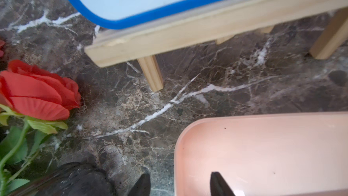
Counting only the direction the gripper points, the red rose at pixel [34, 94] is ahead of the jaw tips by 6.7 cm.
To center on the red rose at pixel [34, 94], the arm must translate left.
